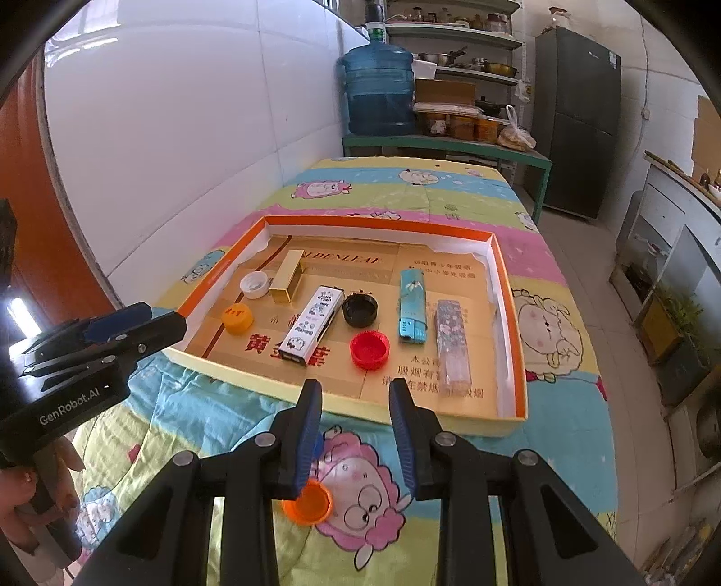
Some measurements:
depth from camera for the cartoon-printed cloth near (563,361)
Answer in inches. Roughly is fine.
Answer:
Estimated at 8 in.
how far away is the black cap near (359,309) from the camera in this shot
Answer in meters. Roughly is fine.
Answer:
The depth is 0.24 m.
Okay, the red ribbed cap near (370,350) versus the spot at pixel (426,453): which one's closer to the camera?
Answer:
The spot at pixel (426,453).
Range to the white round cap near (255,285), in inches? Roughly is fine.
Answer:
It's roughly 11 in from the lens.
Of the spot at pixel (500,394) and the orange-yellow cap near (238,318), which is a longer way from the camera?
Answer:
The more distant is the orange-yellow cap near (238,318).
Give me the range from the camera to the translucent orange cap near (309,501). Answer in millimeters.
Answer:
143 mm or so.
